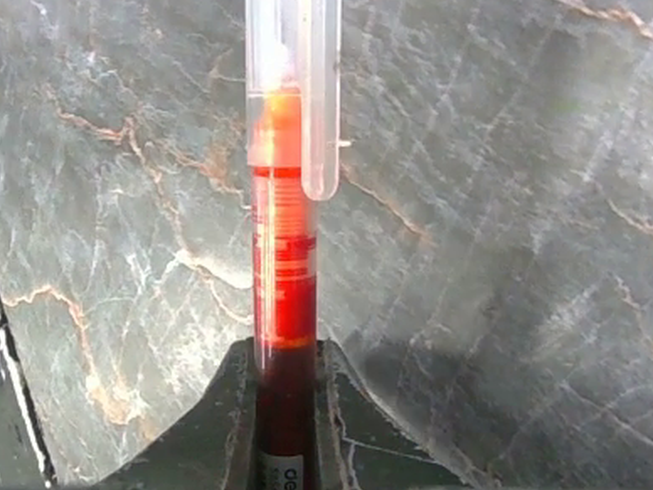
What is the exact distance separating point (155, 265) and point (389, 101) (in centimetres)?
9.2

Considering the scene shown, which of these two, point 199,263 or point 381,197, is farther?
point 199,263

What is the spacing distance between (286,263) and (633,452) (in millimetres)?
61

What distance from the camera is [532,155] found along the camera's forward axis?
0.414 feet

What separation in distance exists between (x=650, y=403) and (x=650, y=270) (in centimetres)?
2.0

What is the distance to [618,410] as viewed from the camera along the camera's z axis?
0.115 metres

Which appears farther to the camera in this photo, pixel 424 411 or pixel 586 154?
pixel 424 411

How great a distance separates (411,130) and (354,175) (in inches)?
0.67

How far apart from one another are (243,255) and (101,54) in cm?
9.5

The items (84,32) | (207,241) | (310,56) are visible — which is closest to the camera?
(310,56)

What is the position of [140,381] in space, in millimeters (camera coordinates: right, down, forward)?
(-55, 40, 211)

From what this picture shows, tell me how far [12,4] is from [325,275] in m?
0.197

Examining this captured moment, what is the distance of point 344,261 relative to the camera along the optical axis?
156mm

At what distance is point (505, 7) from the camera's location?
13.0cm

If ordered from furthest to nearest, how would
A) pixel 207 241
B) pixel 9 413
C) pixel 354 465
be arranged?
1. pixel 9 413
2. pixel 207 241
3. pixel 354 465

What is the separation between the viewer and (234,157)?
18.2cm

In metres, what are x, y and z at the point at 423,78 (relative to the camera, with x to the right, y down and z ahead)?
(0.019, -0.032, 0.143)

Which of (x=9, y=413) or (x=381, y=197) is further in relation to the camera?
(x=9, y=413)

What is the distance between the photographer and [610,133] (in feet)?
0.385

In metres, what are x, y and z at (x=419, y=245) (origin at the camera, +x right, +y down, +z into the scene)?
(0.018, 0.000, 0.142)

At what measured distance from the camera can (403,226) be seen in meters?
0.145

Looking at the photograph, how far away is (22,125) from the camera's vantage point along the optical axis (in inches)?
10.69

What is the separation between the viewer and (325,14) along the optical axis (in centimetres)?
10.5
